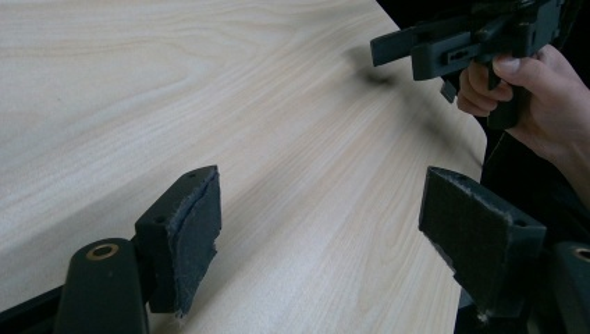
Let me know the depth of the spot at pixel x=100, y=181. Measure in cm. roughly 12.0 cm
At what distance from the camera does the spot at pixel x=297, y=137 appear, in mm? roughly 195 mm
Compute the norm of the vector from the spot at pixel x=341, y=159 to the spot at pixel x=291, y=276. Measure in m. roughly 0.092 m
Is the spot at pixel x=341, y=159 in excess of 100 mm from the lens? yes
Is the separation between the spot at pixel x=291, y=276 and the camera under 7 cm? no
